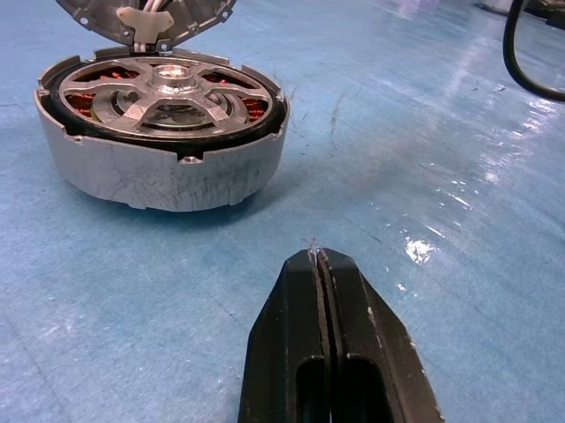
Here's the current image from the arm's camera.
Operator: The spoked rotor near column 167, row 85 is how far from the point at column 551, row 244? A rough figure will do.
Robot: approx 20 cm
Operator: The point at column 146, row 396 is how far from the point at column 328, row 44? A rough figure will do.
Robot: approx 36 cm
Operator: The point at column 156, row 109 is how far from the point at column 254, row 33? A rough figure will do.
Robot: approx 26 cm
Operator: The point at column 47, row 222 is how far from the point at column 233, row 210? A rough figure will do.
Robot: approx 7 cm
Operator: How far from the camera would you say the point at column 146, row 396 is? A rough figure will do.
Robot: Around 9 cm.
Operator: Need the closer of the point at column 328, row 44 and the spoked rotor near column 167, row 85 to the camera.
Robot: The spoked rotor near column 167, row 85 is closer to the camera.
